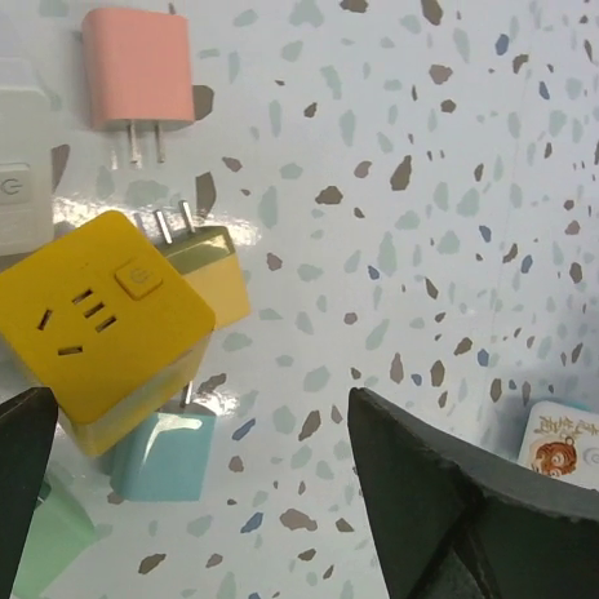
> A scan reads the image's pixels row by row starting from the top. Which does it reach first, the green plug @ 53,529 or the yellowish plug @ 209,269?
The yellowish plug
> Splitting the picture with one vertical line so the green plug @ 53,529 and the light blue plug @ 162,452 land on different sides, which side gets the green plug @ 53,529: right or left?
Left
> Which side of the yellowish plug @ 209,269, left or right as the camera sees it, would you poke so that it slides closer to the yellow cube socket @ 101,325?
Right
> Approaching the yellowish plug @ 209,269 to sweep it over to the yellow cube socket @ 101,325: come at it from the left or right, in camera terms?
Right
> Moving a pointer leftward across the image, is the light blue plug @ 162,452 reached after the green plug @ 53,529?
No
